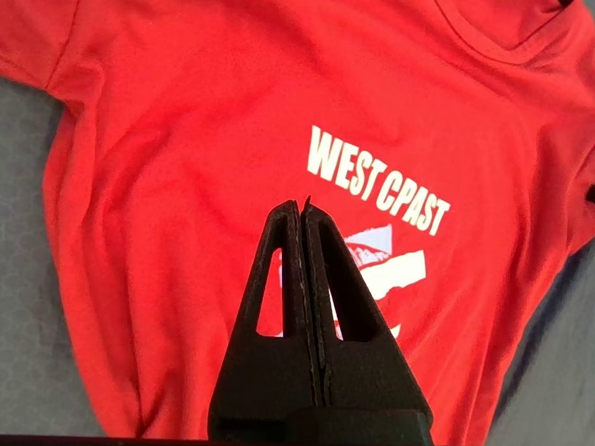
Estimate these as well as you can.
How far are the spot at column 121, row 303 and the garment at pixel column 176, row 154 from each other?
About 7.3 centimeters.

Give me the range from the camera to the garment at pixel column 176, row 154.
About 17.8 centimeters.

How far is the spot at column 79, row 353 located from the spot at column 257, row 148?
About 12.6 centimeters.

